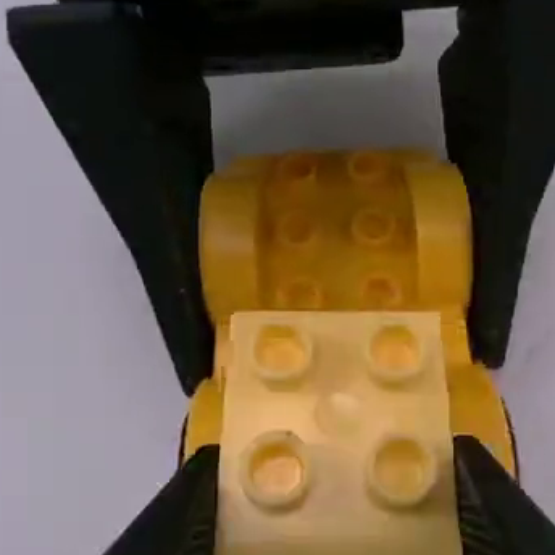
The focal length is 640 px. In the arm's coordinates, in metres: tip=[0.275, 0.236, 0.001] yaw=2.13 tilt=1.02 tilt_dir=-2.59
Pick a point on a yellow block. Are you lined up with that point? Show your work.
Yellow block: pixel (339, 526)
Where the gripper would land if lowered straight down: (343, 476)
Gap right in the image ≈ -0.002 m
Gap up in the image ≈ -0.008 m
Image right, in the arm's axes = (cos(yaw), sin(yaw)) = (cos(2.13), sin(2.13)) = (-0.531, 0.848)
Image up, in the arm's axes = (-sin(yaw), cos(yaw)) = (-0.848, -0.531)
Move = gap right · image right + gap up · image up = -0.002 · (-0.531, 0.848) + (-0.008) · (-0.848, -0.531) = (0.008, 0.003) m
New position = tip + move = (0.275, 0.236) + (0.008, 0.003) = (0.283, 0.239) m
Length of the move = √(0.008² + 0.003²) = 0.009 m
Lined up (within 0.02 m)? 0.009 < 0.02, so yes
